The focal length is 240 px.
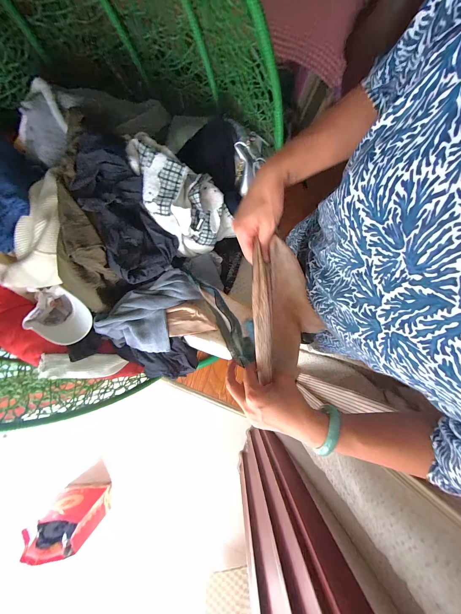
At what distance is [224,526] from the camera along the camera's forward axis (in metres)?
1.332

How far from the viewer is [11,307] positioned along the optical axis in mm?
744

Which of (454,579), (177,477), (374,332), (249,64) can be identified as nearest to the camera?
(374,332)

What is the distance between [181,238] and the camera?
75.8 centimetres

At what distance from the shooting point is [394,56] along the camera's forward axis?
24.8 cm

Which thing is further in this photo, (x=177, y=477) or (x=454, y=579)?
(x=177, y=477)

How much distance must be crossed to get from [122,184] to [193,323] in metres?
0.440

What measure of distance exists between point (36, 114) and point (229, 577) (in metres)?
1.864

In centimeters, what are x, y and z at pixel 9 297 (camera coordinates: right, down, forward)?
(-68.1, -3.1, 74.7)

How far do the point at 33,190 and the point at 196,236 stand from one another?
450 millimetres

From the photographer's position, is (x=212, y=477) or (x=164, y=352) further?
(x=212, y=477)

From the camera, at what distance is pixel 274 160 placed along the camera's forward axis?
0.331m

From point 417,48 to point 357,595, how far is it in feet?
2.617

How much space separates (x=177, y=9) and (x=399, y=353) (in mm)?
929

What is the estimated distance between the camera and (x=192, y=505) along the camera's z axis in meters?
1.437

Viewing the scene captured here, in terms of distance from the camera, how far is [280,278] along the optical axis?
40.3 centimetres

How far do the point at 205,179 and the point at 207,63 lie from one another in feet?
1.124

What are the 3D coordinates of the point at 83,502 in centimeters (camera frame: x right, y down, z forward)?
(-67.2, 89.4, 111.0)

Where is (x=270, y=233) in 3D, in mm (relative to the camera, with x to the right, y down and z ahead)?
(59, -108, 355)

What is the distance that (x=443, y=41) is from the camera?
0.554 feet

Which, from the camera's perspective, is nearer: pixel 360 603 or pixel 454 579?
pixel 454 579

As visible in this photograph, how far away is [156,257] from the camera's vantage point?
73.5 cm

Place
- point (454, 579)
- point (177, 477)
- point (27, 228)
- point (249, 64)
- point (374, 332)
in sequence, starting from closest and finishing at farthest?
point (374, 332), point (454, 579), point (249, 64), point (27, 228), point (177, 477)
